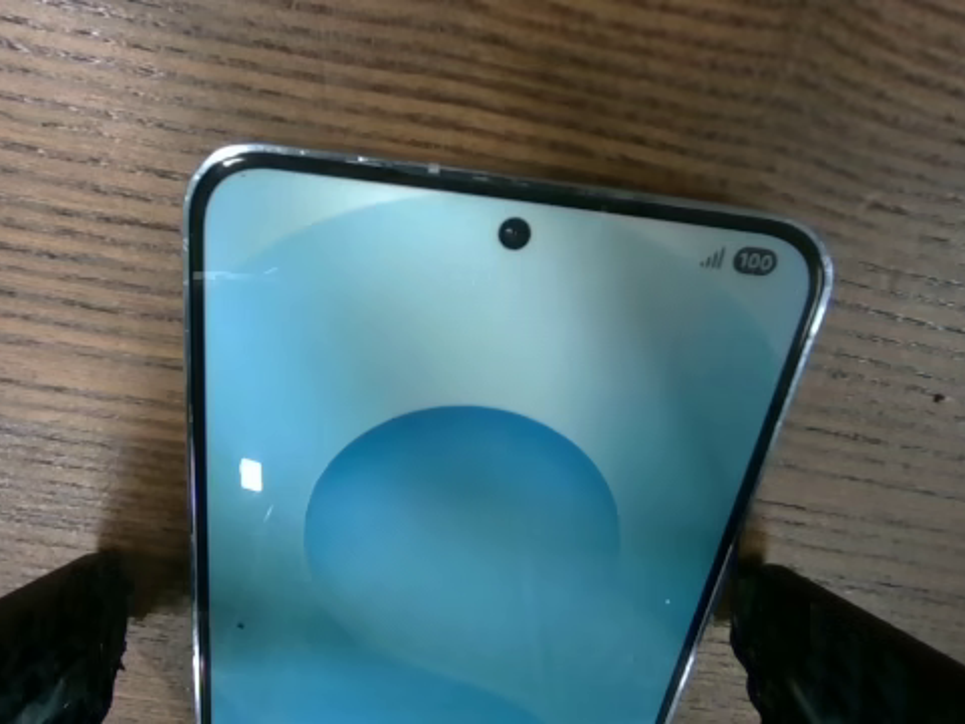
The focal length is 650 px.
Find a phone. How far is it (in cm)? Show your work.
Location: (495, 352)
Edges: (189, 434), (775, 434)
Size in pixels = 775 - 189 = 586 px
True size: about 7.7 cm
Distance from the camera = focal length * true size / size in pixels = 650 * 7.7 / 586 = 8.5 cm
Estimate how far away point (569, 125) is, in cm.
7.3
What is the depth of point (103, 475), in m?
0.090
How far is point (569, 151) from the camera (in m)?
0.074
